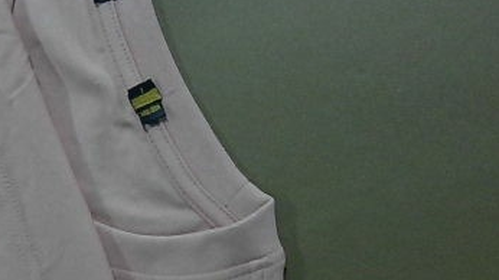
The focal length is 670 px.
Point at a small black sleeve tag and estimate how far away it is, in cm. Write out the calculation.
Position in the image: (144, 97)
Opposite edges: (138, 85), (158, 121)
Apparent span = sqrt((158 - 138)^2 + (121 - 85)^2) = 41 px
Real span ≈ 1.7 cm
Depth = focal length * real span / apparent span = 670 * 1.7 / 41 = 27.8 cm
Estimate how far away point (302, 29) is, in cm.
26.2
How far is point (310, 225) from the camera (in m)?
0.257
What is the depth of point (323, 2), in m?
0.260
